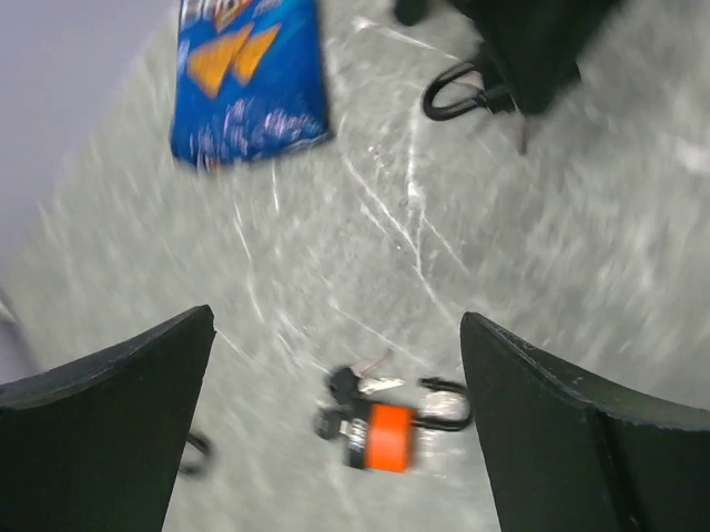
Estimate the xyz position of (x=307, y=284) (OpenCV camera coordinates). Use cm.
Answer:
(-3.9, 1.3, 36.9)

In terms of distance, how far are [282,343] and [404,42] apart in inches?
11.27

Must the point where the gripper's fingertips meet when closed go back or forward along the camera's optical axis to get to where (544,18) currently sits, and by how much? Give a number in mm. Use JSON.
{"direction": "forward", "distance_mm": 39}

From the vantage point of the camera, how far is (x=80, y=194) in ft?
1.774

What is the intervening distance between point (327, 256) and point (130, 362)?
0.276 metres

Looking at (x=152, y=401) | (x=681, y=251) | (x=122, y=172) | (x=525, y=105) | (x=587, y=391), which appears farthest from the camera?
(x=122, y=172)

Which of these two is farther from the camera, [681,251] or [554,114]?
[554,114]

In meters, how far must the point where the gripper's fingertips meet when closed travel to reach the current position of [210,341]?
0.043

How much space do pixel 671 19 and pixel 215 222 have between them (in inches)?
15.78

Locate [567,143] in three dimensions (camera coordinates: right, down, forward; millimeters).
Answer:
(152, -89, 306)

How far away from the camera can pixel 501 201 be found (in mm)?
316

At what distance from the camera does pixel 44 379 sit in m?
0.084

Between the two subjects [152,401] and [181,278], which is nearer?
[152,401]

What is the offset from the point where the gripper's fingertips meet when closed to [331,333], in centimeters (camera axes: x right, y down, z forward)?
(-1.2, 3.4, 20.0)

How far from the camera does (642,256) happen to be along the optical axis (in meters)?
0.270

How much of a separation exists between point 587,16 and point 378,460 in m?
0.272

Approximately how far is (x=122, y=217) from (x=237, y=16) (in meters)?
0.254

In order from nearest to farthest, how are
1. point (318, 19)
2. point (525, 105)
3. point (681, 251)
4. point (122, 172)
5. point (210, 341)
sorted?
1. point (210, 341)
2. point (525, 105)
3. point (681, 251)
4. point (318, 19)
5. point (122, 172)

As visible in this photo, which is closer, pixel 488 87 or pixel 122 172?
pixel 488 87

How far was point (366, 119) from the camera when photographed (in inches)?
15.10

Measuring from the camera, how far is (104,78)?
555 mm

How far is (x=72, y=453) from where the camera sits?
0.246ft

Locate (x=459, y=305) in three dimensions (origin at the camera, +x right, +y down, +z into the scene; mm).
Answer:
(76, 26, 311)

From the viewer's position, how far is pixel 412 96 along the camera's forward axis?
37.0 centimetres

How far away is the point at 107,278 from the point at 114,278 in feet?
0.045

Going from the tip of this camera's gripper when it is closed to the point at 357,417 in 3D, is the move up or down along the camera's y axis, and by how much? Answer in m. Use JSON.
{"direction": "down", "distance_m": 0.085}

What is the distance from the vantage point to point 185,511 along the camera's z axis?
367 mm
